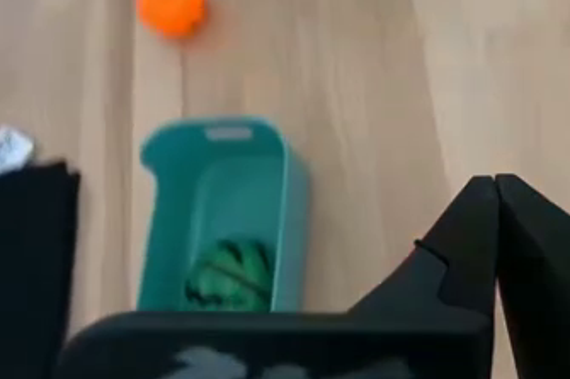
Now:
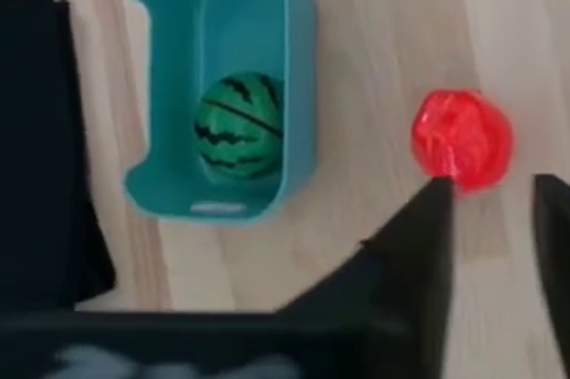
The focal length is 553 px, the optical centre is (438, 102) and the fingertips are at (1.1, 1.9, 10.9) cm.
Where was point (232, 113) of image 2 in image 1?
[223, 274]
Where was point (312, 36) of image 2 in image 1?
[306, 202]
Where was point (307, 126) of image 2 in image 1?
[294, 290]
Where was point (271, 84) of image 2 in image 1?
[263, 248]
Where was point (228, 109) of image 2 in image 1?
[221, 271]
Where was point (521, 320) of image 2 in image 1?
out of view
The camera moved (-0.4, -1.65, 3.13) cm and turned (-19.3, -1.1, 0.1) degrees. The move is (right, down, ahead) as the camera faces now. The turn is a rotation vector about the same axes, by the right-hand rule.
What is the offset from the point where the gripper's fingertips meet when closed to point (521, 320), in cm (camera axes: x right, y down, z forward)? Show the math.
Match in image 1: out of view, so can't triangulate
Depth by eye ~ 32.7 cm
Right of the camera = (x - centre x) * depth / focal length = (521 - 438) * 32.7 / 553 = 4.9 cm
Down from the camera = (y - centre y) * depth / focal length = (320 - 102) * 32.7 / 553 = 12.9 cm
Offset = (right, down, depth) - fingertips = (4.9, 12.9, 32.7) - (1.1, 1.9, 10.9) = (3.8, 11.0, 21.8) cm
Between the fingers? no
